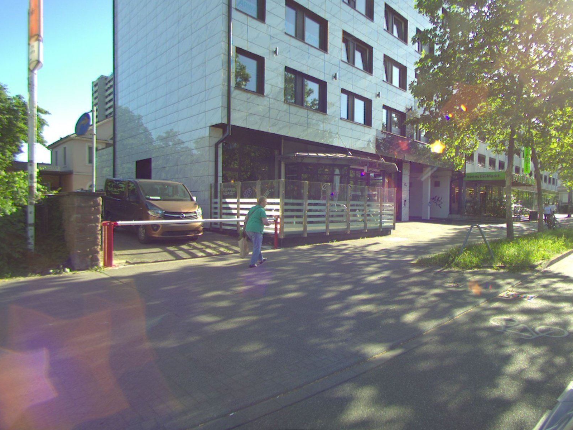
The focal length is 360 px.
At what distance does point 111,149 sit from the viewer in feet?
75.1

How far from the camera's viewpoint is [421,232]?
16457mm

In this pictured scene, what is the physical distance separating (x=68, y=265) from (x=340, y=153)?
12.9 meters

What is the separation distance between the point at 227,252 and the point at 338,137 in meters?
10.9

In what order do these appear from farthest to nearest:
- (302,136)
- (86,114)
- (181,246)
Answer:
(302,136) > (181,246) > (86,114)

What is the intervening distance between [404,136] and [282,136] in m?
10.0

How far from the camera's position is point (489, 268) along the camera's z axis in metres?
8.47

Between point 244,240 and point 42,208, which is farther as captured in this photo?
point 42,208

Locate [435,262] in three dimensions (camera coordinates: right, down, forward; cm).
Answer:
(375, 113, 882)

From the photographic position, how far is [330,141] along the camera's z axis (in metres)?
18.2

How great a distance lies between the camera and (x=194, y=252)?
32.2 feet

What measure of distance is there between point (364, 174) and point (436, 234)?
331 inches

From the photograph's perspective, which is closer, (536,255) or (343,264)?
(343,264)

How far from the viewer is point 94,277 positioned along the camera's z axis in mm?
6761

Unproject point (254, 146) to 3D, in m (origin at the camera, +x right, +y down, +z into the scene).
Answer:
(-1.53, -3.24, 17.41)

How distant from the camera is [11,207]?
288 inches

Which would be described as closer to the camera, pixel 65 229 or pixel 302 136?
pixel 65 229

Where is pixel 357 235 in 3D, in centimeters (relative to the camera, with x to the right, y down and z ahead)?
(288, 79, 1427)

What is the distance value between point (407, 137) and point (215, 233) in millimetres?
15787

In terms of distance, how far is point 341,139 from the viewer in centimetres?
1879

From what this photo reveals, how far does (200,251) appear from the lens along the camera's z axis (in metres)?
9.98

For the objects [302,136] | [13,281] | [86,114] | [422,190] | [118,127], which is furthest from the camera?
[422,190]

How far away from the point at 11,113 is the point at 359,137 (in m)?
28.0
